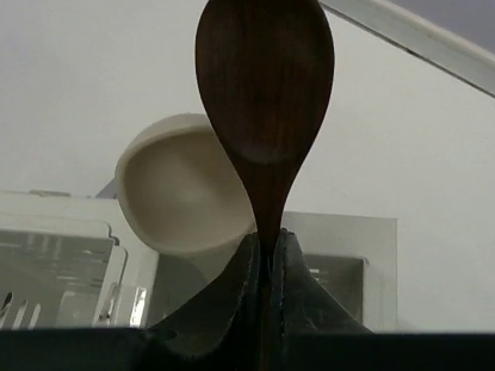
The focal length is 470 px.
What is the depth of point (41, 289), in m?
0.240
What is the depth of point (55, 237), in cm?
17.8
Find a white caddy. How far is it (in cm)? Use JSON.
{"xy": [12, 206], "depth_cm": 18.0}
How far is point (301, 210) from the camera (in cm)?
31.0
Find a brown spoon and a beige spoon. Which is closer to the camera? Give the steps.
Brown spoon: at (265, 67), depth ≈ 10.9 cm
Beige spoon: at (181, 186), depth ≈ 14.8 cm
Depths: 10.9 < 14.8
Closer to the camera: brown spoon
